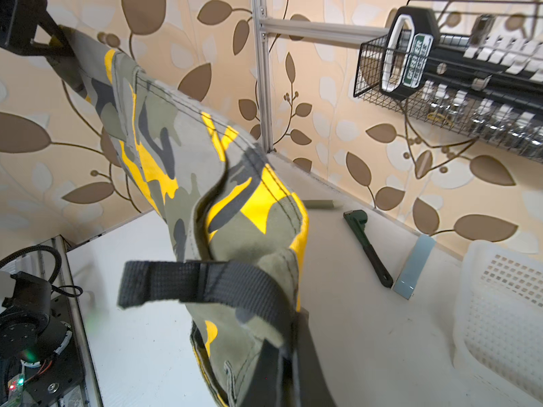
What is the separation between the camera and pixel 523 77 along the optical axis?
0.258 m

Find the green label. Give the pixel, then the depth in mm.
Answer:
[416, 59], 349 mm

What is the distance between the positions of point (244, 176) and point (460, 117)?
380mm

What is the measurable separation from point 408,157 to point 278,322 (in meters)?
0.615

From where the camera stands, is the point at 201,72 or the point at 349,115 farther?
the point at 201,72

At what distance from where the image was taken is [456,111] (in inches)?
12.96

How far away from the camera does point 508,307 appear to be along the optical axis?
44.8cm

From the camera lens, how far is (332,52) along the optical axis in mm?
597

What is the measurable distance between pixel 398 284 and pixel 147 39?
0.826 m

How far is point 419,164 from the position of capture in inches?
21.43

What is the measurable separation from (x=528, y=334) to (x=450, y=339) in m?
0.154

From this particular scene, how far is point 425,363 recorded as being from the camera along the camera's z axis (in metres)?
0.392

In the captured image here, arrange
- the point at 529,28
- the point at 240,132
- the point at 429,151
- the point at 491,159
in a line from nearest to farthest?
the point at 240,132 < the point at 529,28 < the point at 491,159 < the point at 429,151

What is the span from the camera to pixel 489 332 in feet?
1.373

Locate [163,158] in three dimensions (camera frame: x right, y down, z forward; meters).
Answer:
(-0.086, -0.034, 0.188)

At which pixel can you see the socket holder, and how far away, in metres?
(460, 80), 0.312 metres

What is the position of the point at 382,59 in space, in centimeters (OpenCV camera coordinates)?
(19.9, -24.1, 39.1)

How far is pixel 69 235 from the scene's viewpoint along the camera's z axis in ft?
2.318

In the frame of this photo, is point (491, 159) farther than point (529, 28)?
Yes
